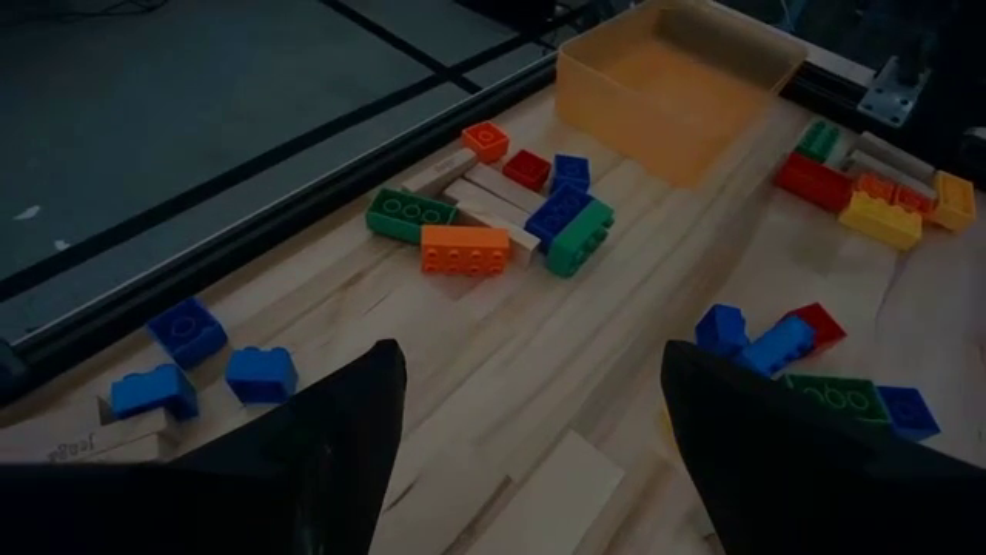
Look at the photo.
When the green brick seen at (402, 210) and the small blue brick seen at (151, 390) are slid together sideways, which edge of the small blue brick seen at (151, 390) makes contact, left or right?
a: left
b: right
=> b
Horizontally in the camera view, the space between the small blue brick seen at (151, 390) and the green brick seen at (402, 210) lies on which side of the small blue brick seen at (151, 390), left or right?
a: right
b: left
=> a
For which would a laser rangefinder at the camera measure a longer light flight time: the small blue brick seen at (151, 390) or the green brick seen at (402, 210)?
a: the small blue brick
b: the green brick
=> b
